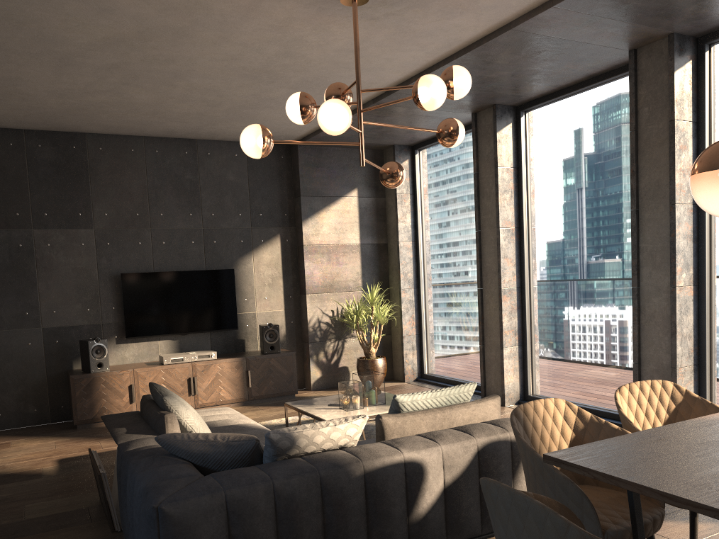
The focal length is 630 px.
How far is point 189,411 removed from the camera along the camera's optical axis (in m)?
3.63

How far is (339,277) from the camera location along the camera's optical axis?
7929 mm

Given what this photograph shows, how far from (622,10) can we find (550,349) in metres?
3.11

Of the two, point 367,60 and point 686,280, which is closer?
point 686,280

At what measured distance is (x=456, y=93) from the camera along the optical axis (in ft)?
12.2

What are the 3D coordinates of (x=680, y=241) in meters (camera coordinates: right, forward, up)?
(2.34, 4.61, 0.20)

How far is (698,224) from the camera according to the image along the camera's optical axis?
15.4 ft

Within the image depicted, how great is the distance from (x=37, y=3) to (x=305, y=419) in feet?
13.0

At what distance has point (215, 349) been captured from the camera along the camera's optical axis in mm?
7350

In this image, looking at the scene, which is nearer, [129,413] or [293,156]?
[129,413]

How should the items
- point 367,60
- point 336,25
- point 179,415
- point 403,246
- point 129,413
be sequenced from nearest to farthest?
point 179,415, point 129,413, point 336,25, point 367,60, point 403,246

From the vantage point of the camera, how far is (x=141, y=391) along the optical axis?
645 centimetres

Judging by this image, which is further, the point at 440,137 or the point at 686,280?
the point at 686,280

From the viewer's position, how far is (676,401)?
2.93m

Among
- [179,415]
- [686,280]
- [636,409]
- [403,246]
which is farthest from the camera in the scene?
[403,246]

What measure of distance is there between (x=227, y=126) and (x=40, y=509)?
429cm

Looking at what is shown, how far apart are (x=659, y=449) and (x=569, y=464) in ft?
1.13

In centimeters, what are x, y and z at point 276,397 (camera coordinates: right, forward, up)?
(-96, 716, -149)

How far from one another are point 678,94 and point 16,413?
667cm

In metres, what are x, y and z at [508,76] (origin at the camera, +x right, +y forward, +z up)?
(1.26, 5.45, 1.61)

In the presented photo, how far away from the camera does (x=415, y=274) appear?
26.5ft

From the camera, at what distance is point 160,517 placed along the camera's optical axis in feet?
7.53

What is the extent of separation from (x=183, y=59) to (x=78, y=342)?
11.3 ft
